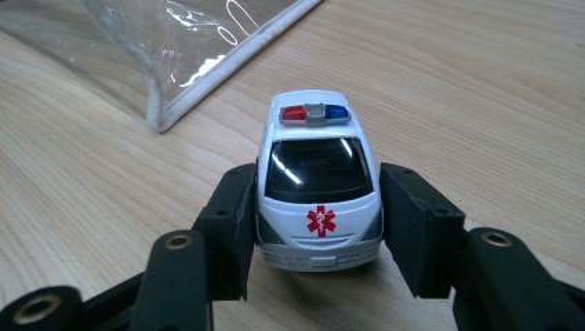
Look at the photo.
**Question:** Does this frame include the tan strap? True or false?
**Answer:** false

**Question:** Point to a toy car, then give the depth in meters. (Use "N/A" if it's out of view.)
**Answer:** (319, 179), 0.083 m

